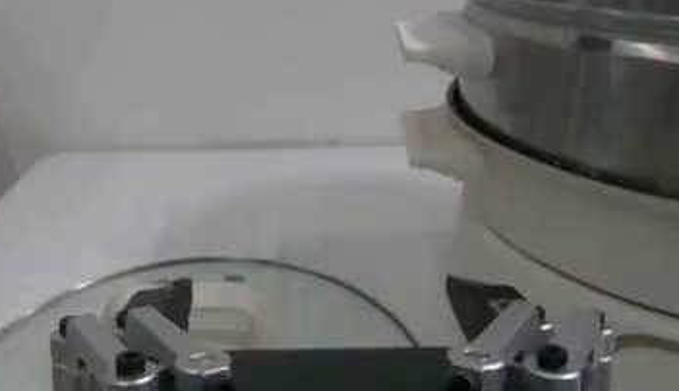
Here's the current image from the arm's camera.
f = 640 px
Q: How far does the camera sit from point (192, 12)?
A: 65.5 cm
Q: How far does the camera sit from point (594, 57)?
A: 26.8 cm
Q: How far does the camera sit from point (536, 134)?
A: 30.6 cm
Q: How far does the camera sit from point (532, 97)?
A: 30.3 cm
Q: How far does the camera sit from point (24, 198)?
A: 59.6 cm
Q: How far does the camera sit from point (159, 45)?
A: 66.9 cm
